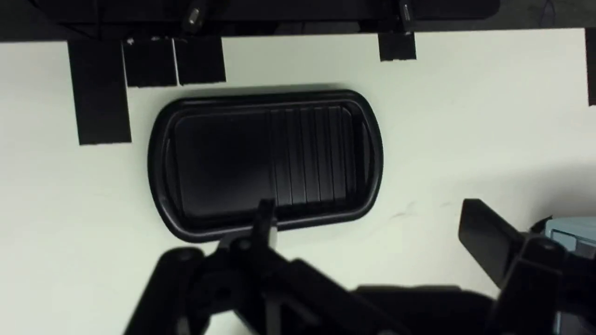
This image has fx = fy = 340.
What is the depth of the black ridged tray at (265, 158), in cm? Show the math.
True size ≈ 26.8 cm
Edges: (148, 172), (382, 157)
Size in the image = sqrt((382 - 148)^2 + (172 - 157)^2) = 234 px
Distance = focal length * true size / size in the image = 340 * 26.8 / 234 = 38.9 cm
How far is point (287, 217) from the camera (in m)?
0.406
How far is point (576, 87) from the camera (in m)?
0.505
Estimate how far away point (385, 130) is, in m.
0.444
